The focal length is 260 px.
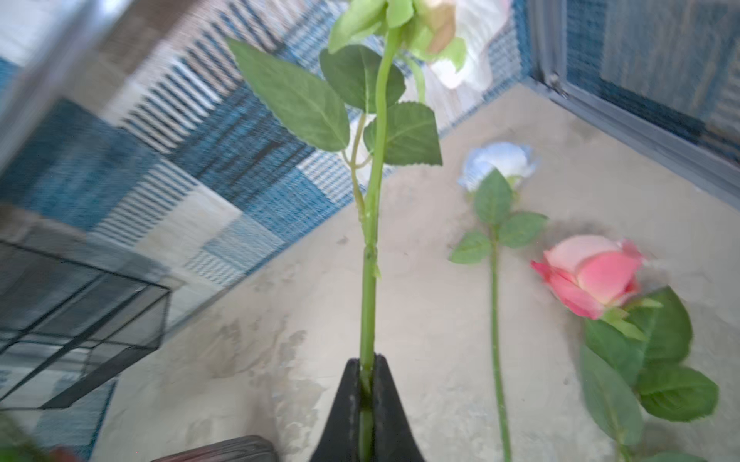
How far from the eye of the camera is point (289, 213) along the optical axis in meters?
0.524

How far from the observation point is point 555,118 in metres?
0.351

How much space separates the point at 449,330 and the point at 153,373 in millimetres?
689

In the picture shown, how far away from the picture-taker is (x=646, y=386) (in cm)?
18.8

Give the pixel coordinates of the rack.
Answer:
[79,316]

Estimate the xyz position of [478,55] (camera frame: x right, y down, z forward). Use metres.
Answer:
(0.046, -0.065, 0.105)

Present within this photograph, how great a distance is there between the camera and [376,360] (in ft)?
0.293

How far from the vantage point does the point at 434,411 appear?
266 millimetres

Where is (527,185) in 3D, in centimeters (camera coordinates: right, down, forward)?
(20.4, -5.0, 32.9)

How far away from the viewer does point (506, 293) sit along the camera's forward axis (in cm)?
28.2

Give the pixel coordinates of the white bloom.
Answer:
(470, 62)

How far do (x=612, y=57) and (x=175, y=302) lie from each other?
0.900m

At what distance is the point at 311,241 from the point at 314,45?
11.89 inches

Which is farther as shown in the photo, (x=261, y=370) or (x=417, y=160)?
(x=261, y=370)

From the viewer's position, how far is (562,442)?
0.685 ft

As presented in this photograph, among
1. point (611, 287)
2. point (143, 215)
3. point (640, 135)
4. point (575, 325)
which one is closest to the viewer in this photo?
point (611, 287)

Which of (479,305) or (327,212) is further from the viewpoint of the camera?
(327,212)

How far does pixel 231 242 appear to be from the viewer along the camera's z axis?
54.2cm

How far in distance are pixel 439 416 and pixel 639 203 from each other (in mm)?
280
